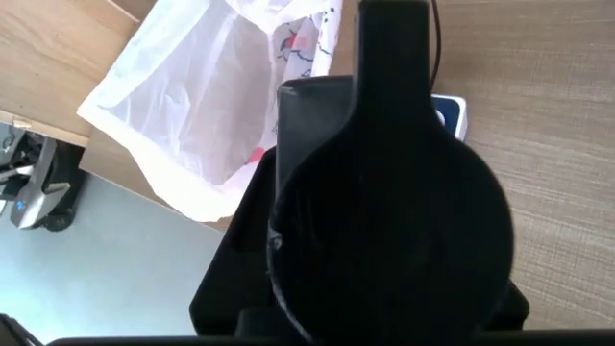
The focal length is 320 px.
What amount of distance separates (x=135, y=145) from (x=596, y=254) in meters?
0.435

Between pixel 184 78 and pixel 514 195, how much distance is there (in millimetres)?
398

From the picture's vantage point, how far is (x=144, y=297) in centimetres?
151.2

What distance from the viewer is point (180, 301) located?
141.8cm

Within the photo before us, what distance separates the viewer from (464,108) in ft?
0.962

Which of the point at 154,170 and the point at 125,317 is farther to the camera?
the point at 125,317

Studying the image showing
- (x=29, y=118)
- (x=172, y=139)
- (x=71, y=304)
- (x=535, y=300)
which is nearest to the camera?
(x=535, y=300)

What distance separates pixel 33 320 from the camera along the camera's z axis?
5.838ft

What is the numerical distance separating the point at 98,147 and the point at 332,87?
2.232 feet

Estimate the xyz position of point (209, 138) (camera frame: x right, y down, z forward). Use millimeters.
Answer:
(-138, -42, 442)

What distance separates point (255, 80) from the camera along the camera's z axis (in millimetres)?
462

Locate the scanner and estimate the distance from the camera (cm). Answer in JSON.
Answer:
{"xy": [450, 109], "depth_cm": 29.1}

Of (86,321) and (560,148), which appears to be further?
(86,321)

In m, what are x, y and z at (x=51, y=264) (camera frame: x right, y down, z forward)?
(-1.550, 0.581, 1.871)

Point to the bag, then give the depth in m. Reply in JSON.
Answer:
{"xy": [192, 106], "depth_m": 0.413}

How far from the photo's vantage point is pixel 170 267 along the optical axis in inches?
59.07

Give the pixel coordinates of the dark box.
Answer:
(312, 114)

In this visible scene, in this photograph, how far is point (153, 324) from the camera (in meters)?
1.442

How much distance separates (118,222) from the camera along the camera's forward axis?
175.3 centimetres

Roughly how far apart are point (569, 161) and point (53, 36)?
2.617ft
